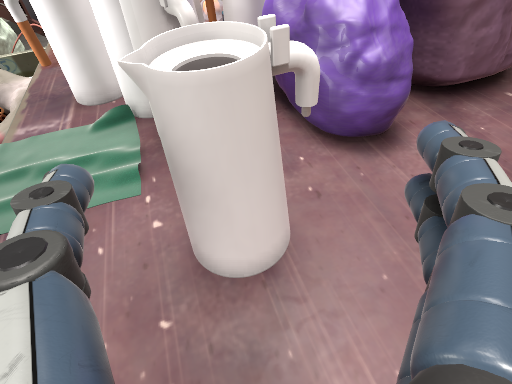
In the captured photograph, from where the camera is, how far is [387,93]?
45.1cm

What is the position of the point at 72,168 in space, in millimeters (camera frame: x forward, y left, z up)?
(122, 73, 9)

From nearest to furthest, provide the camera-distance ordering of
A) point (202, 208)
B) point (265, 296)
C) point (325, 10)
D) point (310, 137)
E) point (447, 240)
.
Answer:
point (447, 240), point (202, 208), point (265, 296), point (325, 10), point (310, 137)

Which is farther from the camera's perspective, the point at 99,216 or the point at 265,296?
the point at 99,216

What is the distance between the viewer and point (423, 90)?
62.5cm

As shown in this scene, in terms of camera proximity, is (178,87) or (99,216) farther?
(99,216)

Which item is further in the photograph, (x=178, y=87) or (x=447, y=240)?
(x=178, y=87)

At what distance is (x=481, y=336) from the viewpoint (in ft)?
0.139

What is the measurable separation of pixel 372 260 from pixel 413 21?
17.62 inches

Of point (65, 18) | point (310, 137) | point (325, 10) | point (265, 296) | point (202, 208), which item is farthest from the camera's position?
point (65, 18)

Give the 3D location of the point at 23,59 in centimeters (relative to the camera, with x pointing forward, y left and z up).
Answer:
(144.6, 109.6, 62.5)

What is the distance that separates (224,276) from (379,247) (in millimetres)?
193

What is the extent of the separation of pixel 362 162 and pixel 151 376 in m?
0.402

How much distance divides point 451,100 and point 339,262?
441 millimetres

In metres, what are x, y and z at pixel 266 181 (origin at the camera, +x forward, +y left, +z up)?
(0.287, -0.010, 0.010)

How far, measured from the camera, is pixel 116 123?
63.0cm

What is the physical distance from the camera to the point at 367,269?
1.178 ft

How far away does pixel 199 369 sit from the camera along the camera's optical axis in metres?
0.300

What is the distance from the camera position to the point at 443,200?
0.086m

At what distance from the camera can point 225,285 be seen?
0.360m

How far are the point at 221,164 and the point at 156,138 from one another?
1.248ft

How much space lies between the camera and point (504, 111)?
552mm

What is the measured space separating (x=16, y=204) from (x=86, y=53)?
668 millimetres
